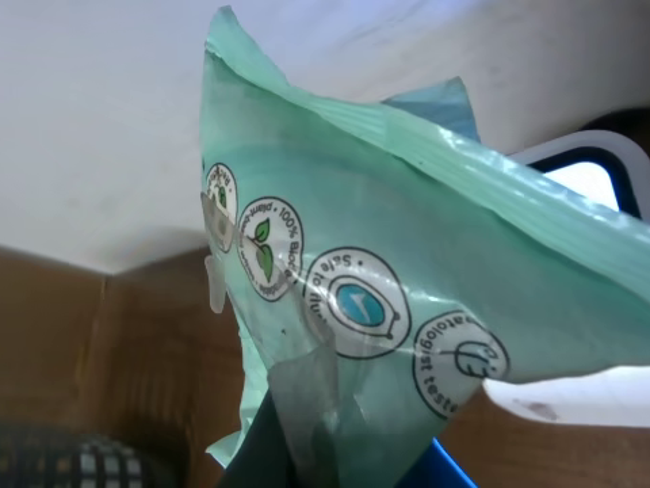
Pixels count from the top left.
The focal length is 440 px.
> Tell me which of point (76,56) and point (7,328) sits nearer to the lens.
Point (76,56)
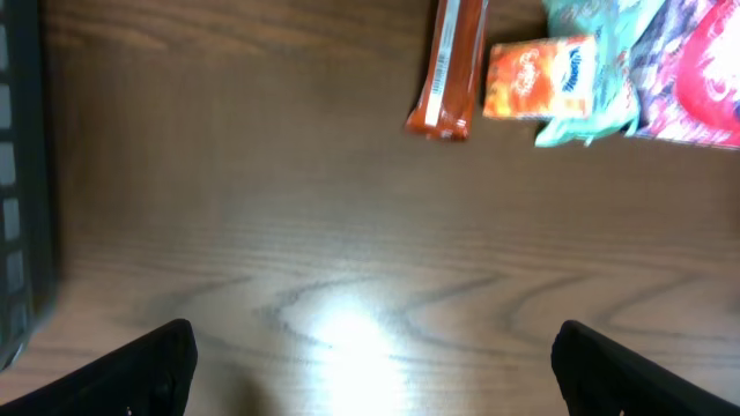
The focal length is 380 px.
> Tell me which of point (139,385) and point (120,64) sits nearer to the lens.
Point (139,385)
